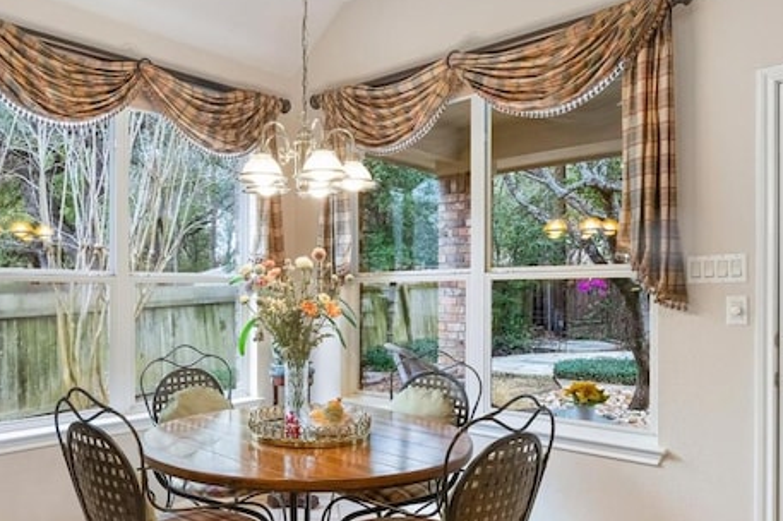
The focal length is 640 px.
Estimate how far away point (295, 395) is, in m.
2.533
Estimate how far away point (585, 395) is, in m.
3.160
